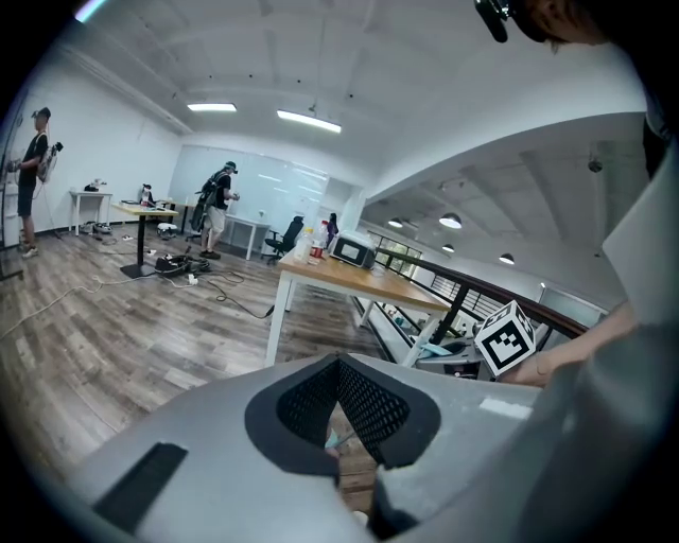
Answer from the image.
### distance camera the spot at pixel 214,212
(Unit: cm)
216.5 cm

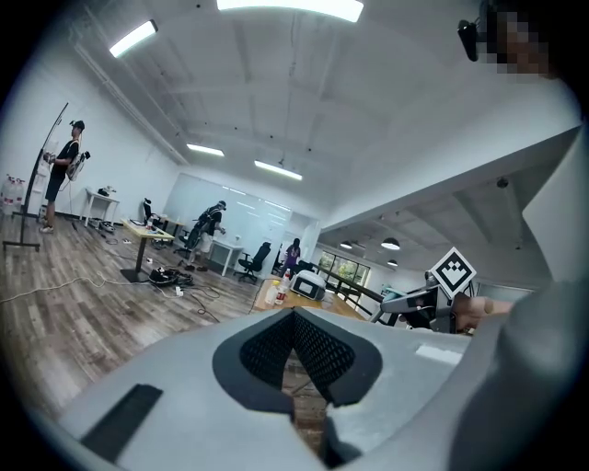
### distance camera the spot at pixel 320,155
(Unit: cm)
335.5 cm

